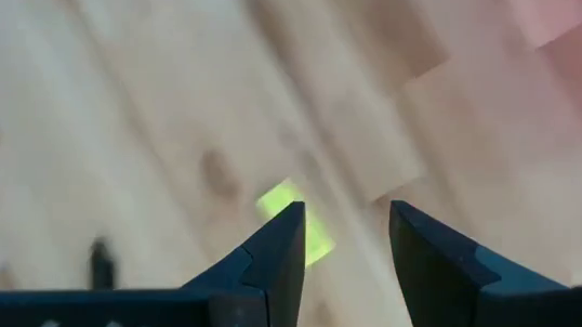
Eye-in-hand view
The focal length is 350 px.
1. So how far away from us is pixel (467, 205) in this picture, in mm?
Pixel (467, 205) sits about 186 mm away.
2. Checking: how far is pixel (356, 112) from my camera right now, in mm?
I'd estimate 194 mm.
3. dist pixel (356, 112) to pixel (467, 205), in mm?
Approximately 80 mm.
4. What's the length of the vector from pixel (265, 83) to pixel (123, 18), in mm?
Straight line: 98 mm.
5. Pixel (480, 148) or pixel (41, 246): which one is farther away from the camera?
That's pixel (41, 246).
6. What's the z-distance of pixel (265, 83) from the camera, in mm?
203 mm from the camera.
